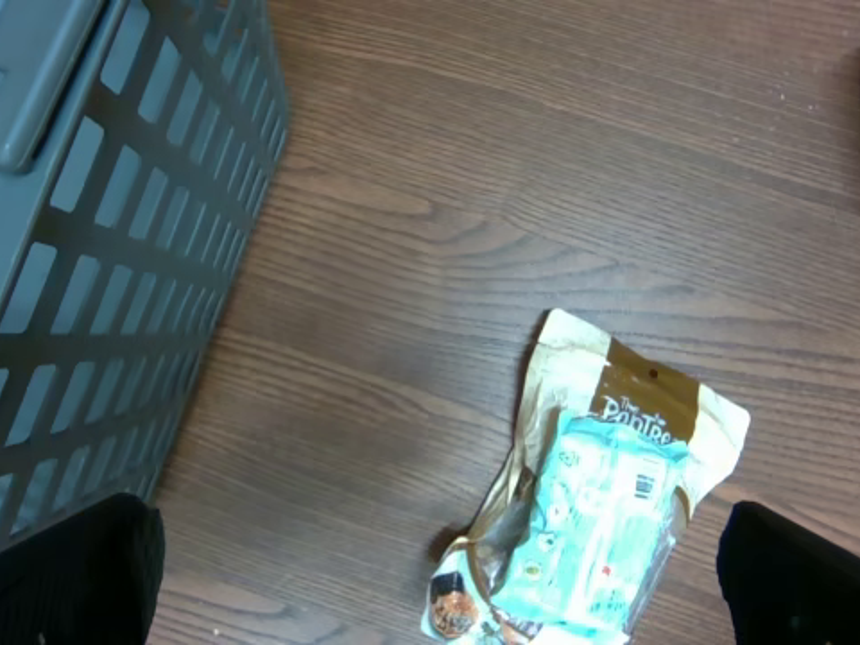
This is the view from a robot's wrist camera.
Which half of the picture (left or right) would you mask so that the snack pouch disappears? Answer: right
Sorting the image centre and the snack pouch by x ascending, which comes first, the centre or the object? Answer: the centre
